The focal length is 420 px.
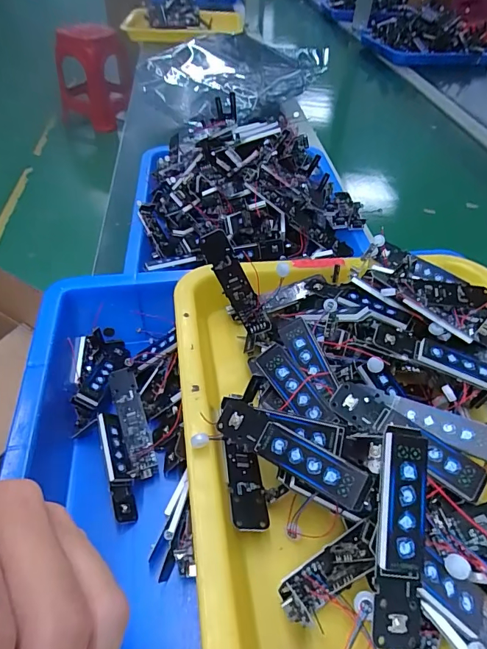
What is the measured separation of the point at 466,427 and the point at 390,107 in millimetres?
1499

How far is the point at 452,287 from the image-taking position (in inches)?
12.09

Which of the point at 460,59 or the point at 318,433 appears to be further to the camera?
the point at 460,59

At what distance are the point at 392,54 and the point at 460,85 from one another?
278 mm

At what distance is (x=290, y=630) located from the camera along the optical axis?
181mm

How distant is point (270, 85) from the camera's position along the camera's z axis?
749 millimetres

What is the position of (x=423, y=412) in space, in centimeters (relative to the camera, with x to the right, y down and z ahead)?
(9.7, 4.7, 22.4)

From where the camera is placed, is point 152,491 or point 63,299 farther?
point 63,299

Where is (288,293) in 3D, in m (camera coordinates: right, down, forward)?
(0.035, -0.024, 0.326)

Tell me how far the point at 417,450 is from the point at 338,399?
5.7cm

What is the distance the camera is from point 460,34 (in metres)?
1.11

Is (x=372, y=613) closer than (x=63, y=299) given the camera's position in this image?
Yes

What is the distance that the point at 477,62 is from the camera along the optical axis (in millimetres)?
1125

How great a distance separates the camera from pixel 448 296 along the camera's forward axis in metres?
0.31

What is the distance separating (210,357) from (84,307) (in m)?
0.12

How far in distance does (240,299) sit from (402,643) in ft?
0.66

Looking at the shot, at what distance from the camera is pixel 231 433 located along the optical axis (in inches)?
8.40

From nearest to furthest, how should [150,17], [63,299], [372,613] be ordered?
1. [372,613]
2. [63,299]
3. [150,17]

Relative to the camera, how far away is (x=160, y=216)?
0.49 m

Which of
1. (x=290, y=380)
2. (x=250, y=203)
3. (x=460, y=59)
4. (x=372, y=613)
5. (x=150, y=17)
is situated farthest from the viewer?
(x=150, y=17)

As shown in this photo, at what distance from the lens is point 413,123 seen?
1450 millimetres

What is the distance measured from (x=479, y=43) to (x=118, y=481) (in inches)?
56.85

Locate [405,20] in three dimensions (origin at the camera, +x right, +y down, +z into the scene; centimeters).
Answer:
(44.4, -83.1, 114.2)
